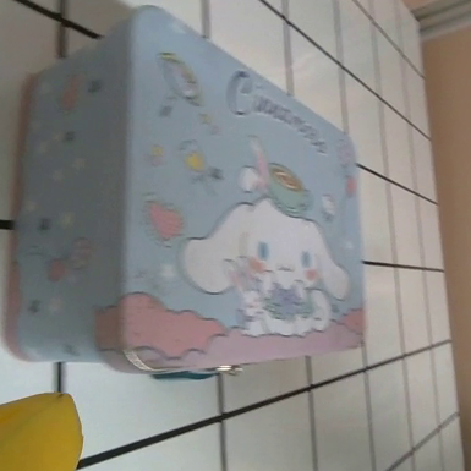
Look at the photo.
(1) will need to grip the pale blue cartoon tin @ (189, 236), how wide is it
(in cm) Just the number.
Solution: 12.6
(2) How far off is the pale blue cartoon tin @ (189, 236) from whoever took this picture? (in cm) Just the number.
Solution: 17.3
